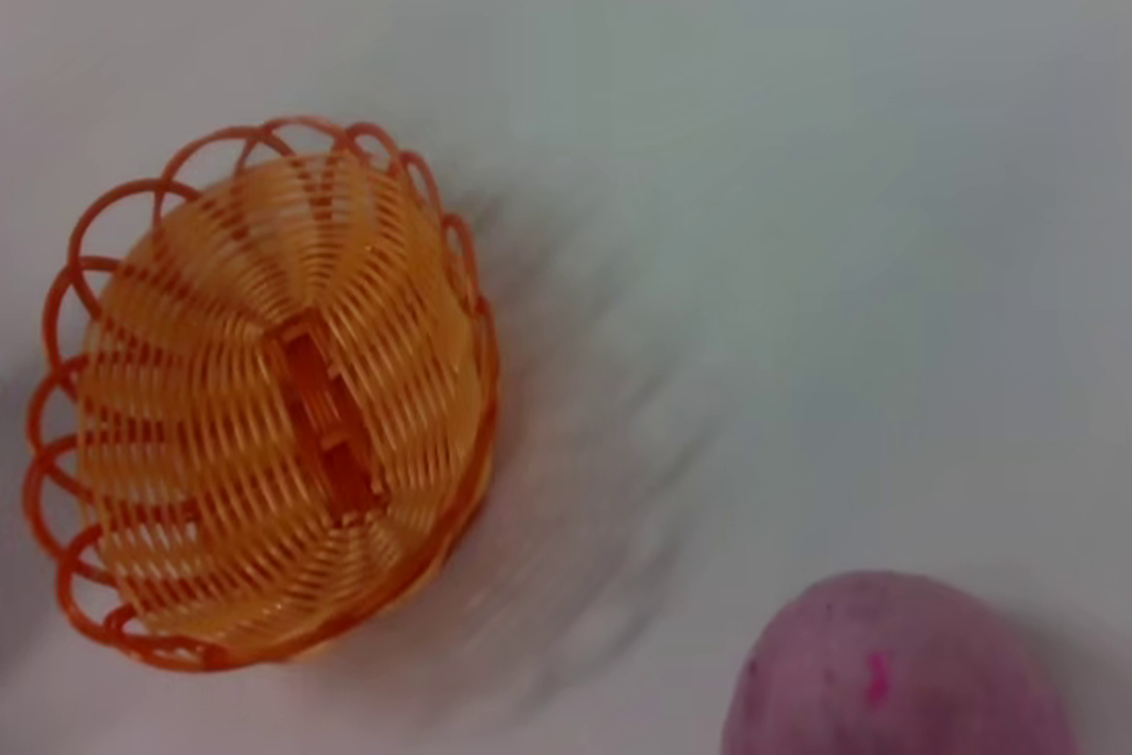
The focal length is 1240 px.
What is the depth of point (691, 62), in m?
0.399
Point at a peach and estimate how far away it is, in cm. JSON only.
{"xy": [900, 669], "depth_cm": 22.1}
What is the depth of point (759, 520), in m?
0.298
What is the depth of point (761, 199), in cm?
35.7
